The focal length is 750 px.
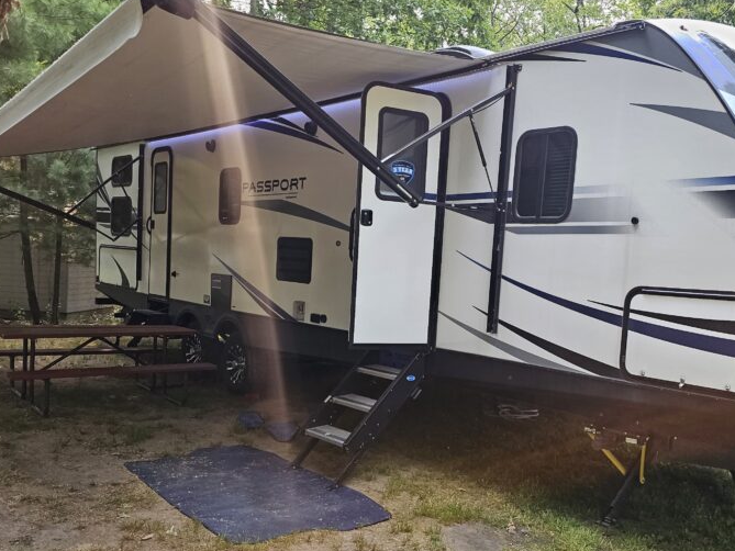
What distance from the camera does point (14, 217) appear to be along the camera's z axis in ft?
38.7

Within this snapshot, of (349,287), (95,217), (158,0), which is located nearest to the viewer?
(158,0)

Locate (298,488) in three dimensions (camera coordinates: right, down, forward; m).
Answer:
(-0.44, 1.35, 4.67)

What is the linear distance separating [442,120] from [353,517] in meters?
2.64

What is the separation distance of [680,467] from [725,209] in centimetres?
239

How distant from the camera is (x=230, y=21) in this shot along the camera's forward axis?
389cm

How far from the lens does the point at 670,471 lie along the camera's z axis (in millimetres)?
5021

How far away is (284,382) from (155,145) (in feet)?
10.4

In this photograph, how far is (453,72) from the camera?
4903 millimetres

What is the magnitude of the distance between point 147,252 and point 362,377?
4.00 m

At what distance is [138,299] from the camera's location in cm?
911

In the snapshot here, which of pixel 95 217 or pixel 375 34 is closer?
pixel 95 217

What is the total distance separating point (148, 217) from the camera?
28.9ft

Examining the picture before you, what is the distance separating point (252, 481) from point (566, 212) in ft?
8.52

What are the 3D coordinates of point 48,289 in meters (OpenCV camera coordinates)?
(-6.06, 0.28, 14.53)

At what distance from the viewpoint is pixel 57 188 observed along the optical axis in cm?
1142

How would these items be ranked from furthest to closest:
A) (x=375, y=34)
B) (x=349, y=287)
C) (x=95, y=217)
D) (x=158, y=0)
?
(x=375, y=34) → (x=95, y=217) → (x=349, y=287) → (x=158, y=0)

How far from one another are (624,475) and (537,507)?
0.60 metres

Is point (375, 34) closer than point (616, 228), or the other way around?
point (616, 228)

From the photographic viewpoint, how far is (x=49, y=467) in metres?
5.01

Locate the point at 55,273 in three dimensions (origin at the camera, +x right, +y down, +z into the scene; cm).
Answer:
(-538, -1, 1319)

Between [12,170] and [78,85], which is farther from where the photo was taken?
[12,170]

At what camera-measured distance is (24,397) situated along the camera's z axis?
6926mm
